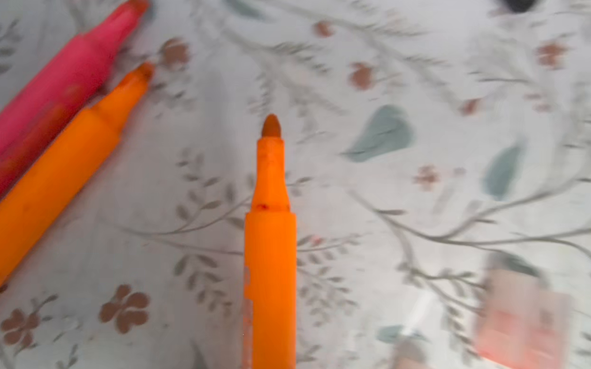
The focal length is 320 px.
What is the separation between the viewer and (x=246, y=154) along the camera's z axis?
129 mm

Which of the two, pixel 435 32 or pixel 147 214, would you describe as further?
pixel 435 32

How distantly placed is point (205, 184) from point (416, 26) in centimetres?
11.3

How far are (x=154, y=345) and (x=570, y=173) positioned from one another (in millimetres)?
198

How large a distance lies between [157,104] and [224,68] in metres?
0.030

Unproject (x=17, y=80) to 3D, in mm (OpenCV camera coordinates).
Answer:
(-102, -35, 112)

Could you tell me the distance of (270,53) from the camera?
137mm

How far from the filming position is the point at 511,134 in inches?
6.26

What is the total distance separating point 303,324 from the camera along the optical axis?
124 mm

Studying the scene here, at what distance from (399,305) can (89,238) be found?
0.412 ft

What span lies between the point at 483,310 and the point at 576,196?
0.070 meters

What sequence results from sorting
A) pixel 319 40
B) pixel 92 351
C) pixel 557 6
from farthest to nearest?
pixel 557 6
pixel 319 40
pixel 92 351

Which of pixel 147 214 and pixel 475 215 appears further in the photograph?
pixel 475 215

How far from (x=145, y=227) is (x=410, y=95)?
4.82 inches

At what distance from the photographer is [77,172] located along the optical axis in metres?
0.104

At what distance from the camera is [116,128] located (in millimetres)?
111

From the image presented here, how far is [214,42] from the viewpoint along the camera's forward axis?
0.132m

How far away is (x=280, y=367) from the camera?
3.12 inches

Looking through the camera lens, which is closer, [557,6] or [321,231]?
[321,231]

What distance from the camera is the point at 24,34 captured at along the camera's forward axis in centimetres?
11.5

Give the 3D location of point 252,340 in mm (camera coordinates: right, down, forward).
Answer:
(-12, 39, 80)

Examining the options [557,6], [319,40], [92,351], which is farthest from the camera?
[557,6]

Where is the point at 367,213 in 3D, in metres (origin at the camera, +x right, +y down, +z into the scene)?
(0.029, 0.012, 0.137)
